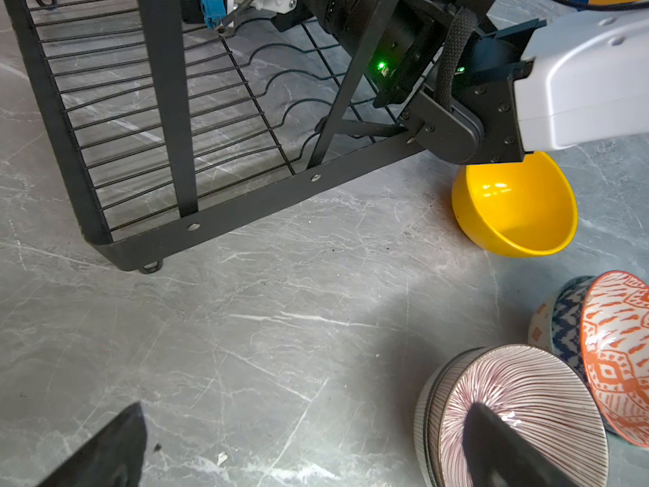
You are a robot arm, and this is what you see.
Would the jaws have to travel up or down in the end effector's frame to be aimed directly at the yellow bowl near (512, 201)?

Down

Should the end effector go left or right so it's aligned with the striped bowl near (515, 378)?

Right

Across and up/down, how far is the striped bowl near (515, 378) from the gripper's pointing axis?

155 mm right; 108 mm down

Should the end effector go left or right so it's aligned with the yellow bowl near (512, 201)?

Right

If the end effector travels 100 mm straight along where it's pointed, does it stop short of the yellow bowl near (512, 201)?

Yes

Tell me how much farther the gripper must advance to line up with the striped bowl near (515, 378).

107 mm

